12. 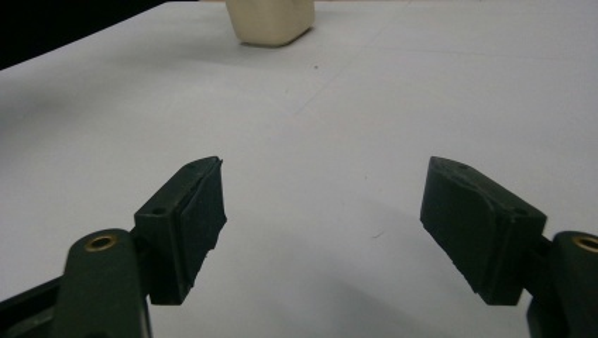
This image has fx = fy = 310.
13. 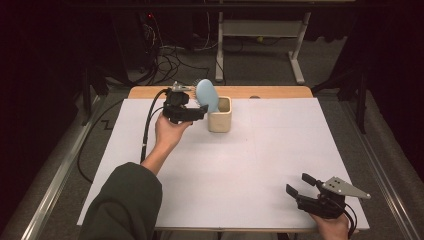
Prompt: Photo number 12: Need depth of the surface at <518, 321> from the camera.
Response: 11.0 cm

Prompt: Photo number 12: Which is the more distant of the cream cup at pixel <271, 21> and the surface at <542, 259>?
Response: the cream cup at pixel <271, 21>

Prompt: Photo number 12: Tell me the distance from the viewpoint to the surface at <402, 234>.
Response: 14.4 cm

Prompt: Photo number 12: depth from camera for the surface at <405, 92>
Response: 23.3 cm

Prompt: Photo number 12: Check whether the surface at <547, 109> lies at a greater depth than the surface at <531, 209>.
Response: yes

